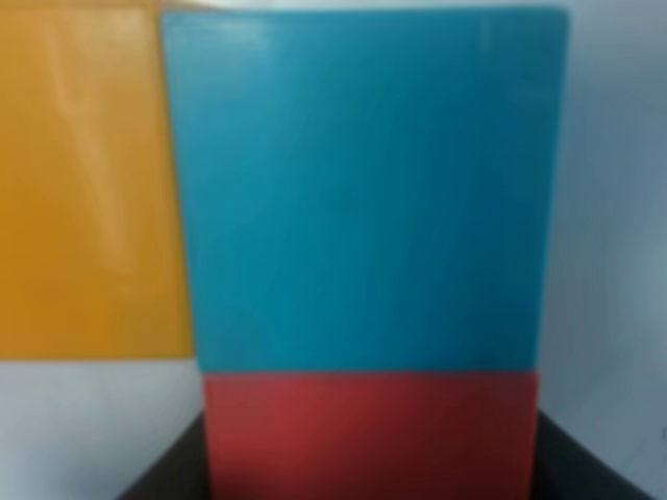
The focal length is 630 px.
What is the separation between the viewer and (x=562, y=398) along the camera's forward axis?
11.4 cm

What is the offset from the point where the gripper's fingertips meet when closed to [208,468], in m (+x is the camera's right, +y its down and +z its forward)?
(-0.021, -0.001, -0.033)

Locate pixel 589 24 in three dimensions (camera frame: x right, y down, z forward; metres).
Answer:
(0.038, -0.034, 0.094)

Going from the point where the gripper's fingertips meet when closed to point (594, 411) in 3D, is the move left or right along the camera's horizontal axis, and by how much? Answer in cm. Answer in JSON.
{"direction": "right", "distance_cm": 4.2}

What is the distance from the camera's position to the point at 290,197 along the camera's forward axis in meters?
0.075

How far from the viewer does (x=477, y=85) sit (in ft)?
0.229

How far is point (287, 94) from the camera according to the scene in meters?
0.071

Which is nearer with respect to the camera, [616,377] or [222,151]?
[222,151]

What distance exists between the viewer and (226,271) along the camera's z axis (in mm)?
78

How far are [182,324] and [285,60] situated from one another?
3.9cm

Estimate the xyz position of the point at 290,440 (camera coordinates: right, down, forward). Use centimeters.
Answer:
(-0.5, 2.5, 8.4)

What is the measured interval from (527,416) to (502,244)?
0.024m

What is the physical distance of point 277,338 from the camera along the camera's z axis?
0.264 ft

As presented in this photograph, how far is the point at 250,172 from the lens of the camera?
74mm

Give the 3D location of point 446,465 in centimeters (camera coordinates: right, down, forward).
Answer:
(1.5, 2.8, 8.5)

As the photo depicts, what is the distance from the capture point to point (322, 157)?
0.073 m

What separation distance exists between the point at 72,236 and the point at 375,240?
40mm

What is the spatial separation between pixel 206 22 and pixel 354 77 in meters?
0.017

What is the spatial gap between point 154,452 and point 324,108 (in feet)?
0.247

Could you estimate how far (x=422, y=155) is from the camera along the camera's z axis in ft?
0.238

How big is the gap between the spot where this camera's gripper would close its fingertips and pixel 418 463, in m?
0.036

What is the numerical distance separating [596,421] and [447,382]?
0.151 feet

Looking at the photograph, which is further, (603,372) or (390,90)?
(603,372)

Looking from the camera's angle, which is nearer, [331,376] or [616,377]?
[331,376]
